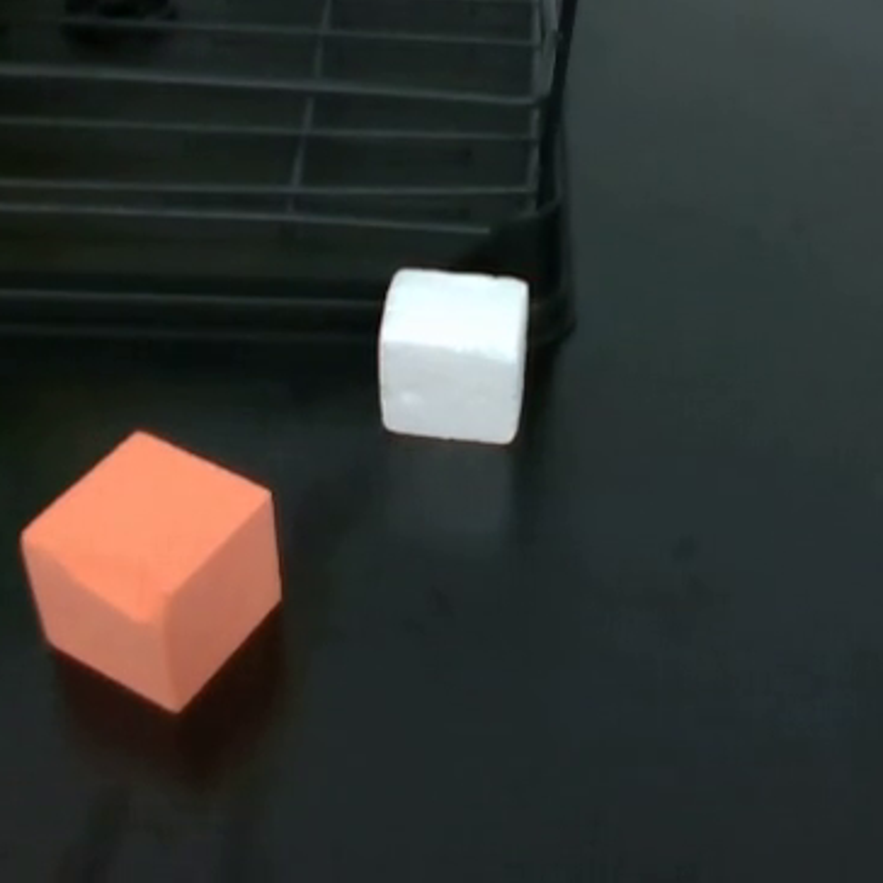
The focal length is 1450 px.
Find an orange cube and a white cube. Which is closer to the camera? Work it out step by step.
Orange cube: pixel (156, 564), depth ≈ 25.9 cm
White cube: pixel (457, 355), depth ≈ 31.7 cm
Compare the depths: 25.9 < 31.7
Closer: orange cube
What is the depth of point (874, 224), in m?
0.409
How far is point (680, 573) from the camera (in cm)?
30.8
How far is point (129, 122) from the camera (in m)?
0.391
